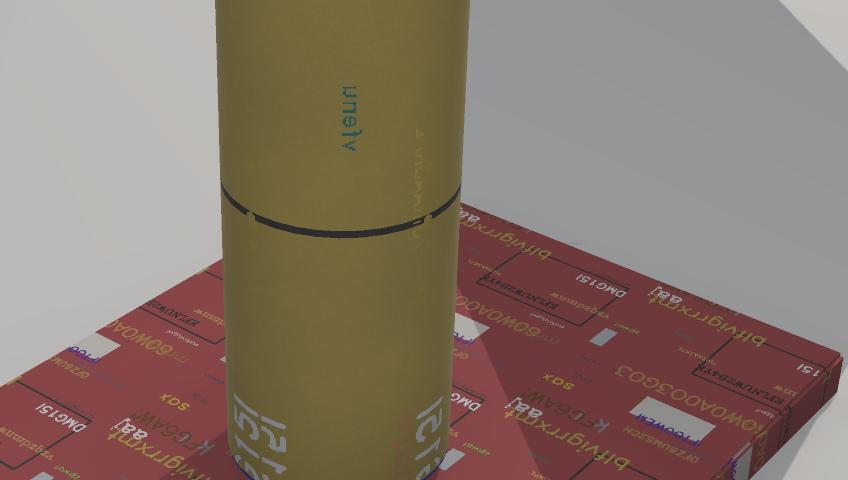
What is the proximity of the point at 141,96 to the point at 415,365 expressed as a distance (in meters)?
0.257

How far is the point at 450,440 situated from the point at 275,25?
13.1 cm

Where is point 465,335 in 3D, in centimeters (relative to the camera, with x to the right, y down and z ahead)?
(1.1, 2.5, 48.3)

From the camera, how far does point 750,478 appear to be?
45.4cm

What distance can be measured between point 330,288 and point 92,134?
240mm

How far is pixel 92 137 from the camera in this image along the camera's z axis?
600 mm

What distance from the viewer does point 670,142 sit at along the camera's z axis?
0.610 metres

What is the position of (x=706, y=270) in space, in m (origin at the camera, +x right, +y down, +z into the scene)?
(0.084, 0.009, 0.540)

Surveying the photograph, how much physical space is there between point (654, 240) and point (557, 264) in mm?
50

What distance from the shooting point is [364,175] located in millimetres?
371

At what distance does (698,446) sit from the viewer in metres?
0.444

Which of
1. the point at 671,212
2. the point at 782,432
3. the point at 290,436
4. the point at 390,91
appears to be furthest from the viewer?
the point at 671,212

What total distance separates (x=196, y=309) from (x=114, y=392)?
4.2 centimetres

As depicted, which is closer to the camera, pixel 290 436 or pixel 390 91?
pixel 390 91

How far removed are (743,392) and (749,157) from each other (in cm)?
15.5

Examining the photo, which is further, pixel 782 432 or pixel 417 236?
pixel 782 432

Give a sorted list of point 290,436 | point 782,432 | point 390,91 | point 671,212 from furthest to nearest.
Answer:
point 671,212
point 782,432
point 290,436
point 390,91

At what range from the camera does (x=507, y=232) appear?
531 millimetres

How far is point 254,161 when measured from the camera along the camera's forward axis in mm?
376

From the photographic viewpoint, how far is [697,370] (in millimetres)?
473

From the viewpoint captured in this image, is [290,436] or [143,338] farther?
[143,338]

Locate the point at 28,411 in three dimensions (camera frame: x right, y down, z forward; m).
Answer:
(-0.098, 0.042, 0.448)

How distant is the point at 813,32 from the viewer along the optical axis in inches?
27.27
